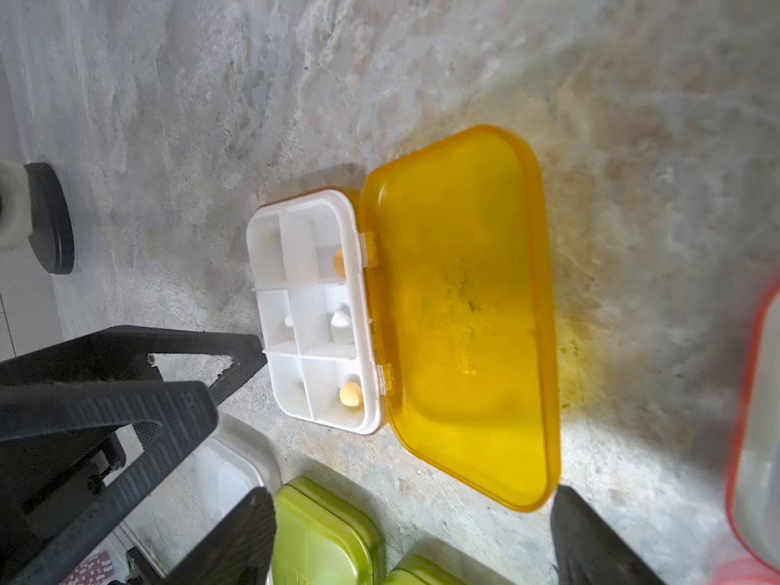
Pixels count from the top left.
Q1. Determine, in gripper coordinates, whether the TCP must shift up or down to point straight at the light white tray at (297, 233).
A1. Move up.

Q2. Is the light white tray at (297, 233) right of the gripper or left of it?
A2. Left!

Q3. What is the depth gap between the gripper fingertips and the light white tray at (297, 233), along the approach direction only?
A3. 101 mm or so.

